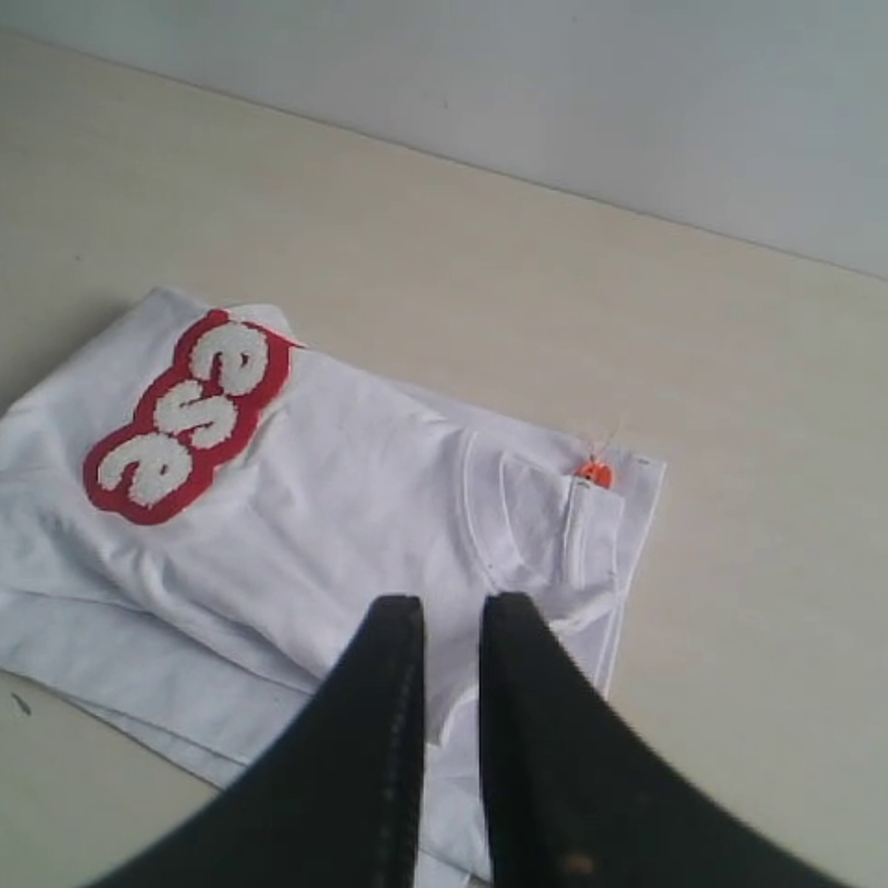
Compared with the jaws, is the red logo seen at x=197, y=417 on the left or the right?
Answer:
left
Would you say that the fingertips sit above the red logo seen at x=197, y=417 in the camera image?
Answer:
no
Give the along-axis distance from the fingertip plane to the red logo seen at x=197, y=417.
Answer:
34.4 cm
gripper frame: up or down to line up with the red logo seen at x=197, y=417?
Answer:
down
